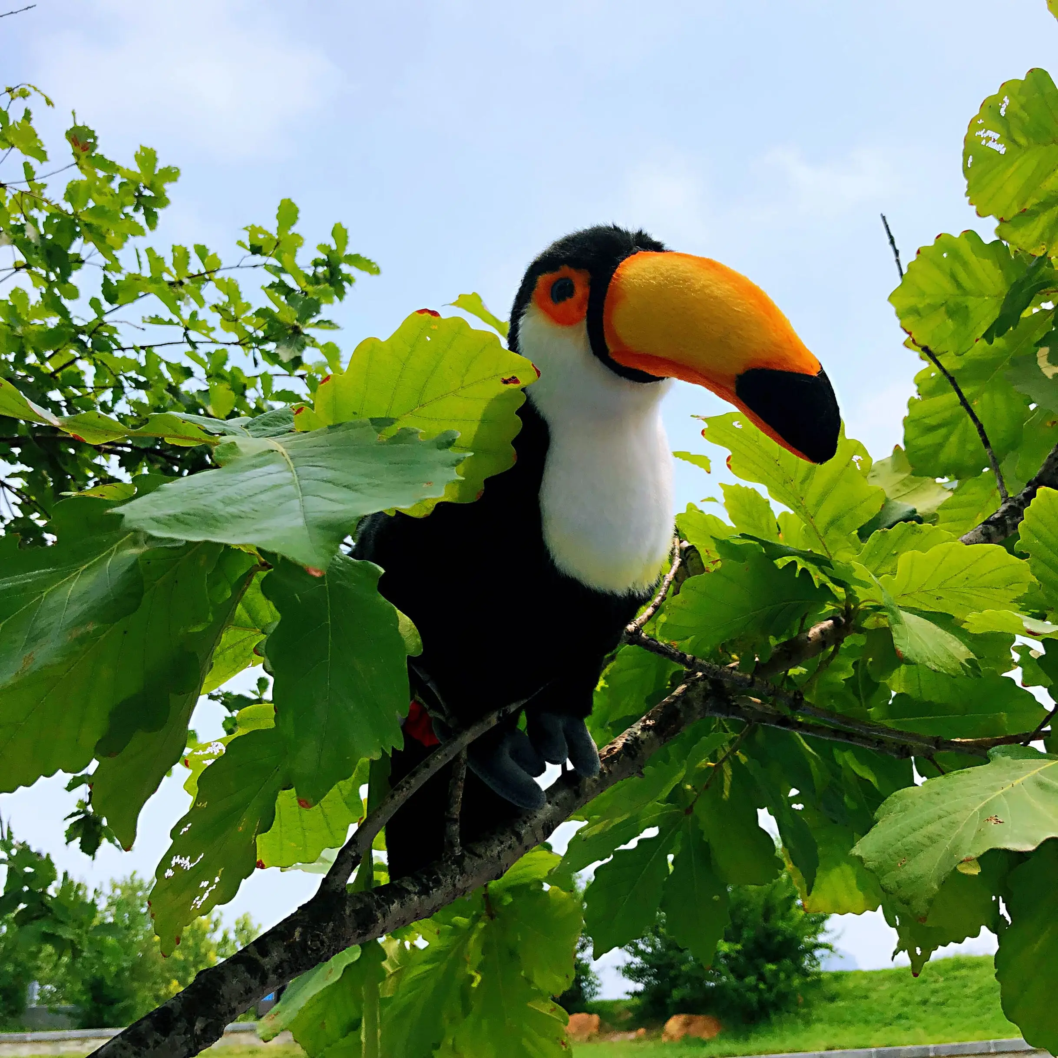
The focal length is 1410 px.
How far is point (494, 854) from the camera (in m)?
0.718
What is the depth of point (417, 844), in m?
0.778
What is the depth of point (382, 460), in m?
0.509
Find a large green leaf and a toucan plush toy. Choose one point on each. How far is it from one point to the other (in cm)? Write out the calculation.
Large green leaf: at (299, 489), depth ≈ 49.1 cm
Toucan plush toy: at (576, 507), depth ≈ 70.6 cm
Offset in the image plane ≈ 10.4 cm
Depth offset = 70.6 − 49.1 = 21.5 cm
Distance = √(offset in the image plane² + depth offset²) = √(10.4² + 21.5²) = 23.9 cm
